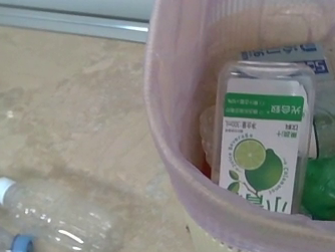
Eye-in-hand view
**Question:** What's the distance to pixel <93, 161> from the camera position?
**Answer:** Roughly 51.3 centimetres.

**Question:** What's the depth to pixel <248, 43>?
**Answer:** 36.9 centimetres from the camera.

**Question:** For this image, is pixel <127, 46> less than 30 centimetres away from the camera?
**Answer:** No.

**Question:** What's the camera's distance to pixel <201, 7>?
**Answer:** 29.5 centimetres.

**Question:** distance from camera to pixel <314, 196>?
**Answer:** The camera is 35.0 centimetres from pixel <314, 196>.

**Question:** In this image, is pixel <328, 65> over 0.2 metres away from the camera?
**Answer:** Yes.

